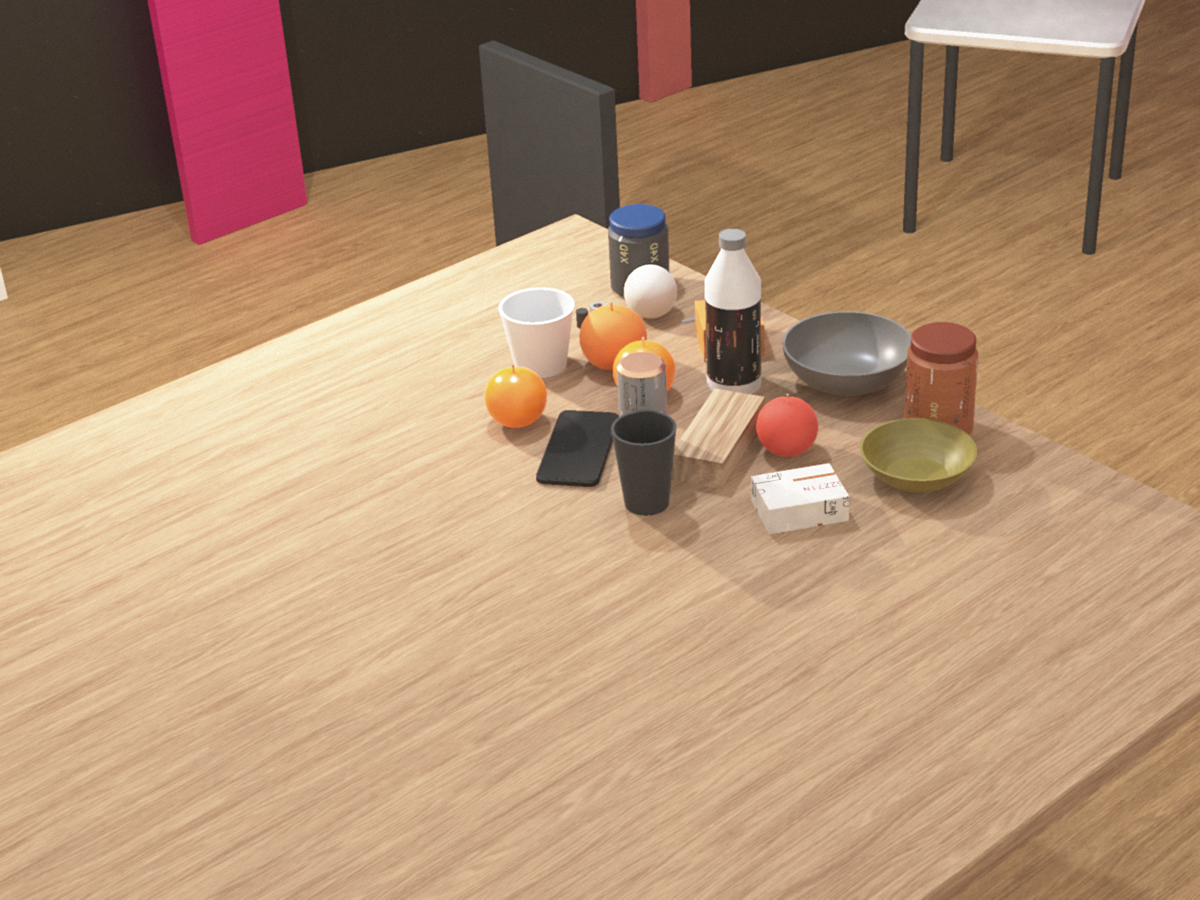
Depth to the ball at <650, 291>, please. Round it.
2.4 m
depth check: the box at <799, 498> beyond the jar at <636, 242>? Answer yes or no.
no
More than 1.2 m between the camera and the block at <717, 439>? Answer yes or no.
yes
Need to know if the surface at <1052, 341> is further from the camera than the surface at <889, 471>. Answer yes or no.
yes
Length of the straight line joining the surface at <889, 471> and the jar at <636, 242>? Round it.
0.5 m
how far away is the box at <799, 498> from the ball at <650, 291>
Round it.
0.5 m
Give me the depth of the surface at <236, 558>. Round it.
2.0 m
